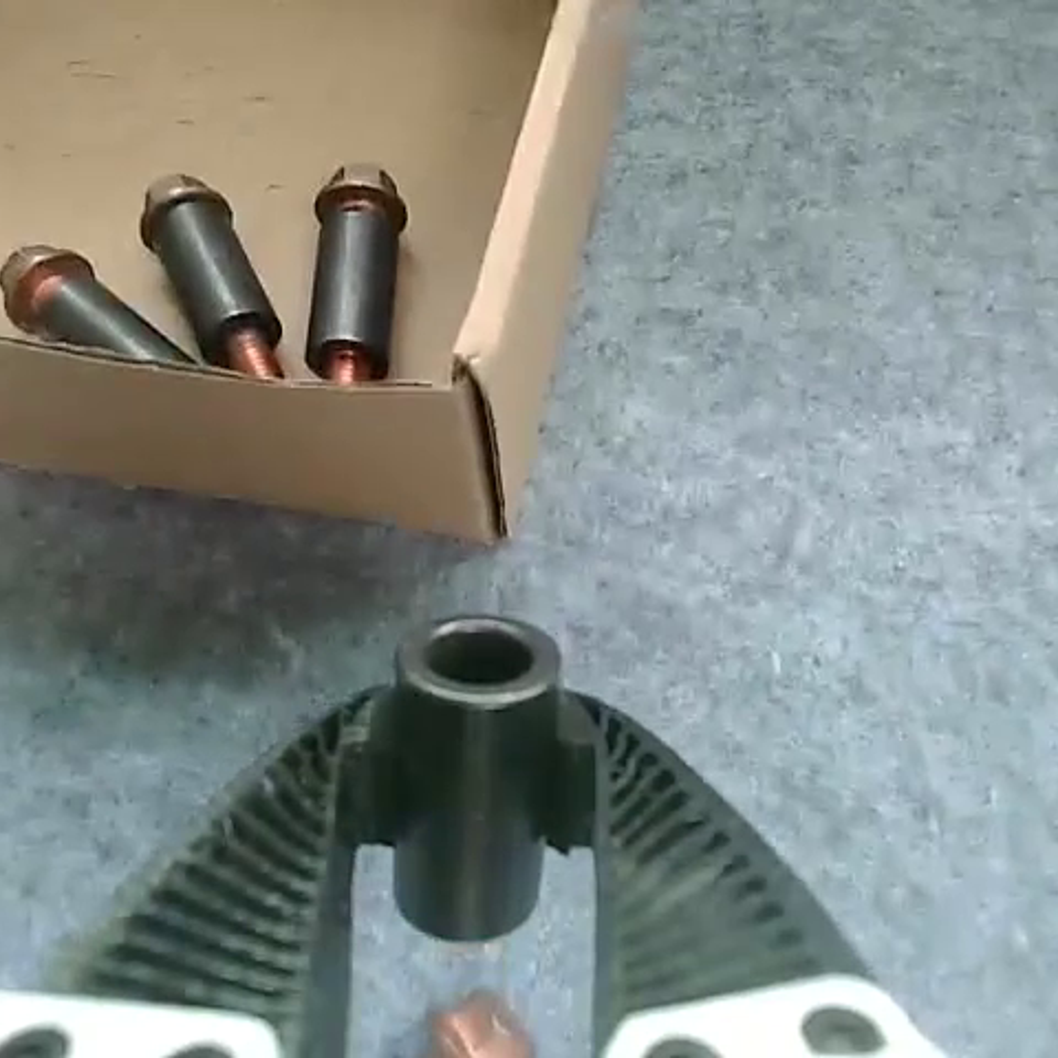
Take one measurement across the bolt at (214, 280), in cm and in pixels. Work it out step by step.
Actual size ≈ 1.7 cm
Edges: (179, 298), (250, 262)
Size in the image = √((250 - 179)² + (298 - 262)²) = 80 px
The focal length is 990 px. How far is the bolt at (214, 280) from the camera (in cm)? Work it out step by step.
Distance = focal length × actual size / size in the image = 990 × 1.7 / 80 = 21.0 cm
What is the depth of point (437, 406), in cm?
15.1
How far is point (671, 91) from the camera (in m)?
0.255
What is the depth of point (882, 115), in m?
0.252
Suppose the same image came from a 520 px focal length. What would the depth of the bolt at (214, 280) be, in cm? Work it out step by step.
Distance = focal length × actual size / size in the image = 520 × 1.7 / 80 = 11.1 cm
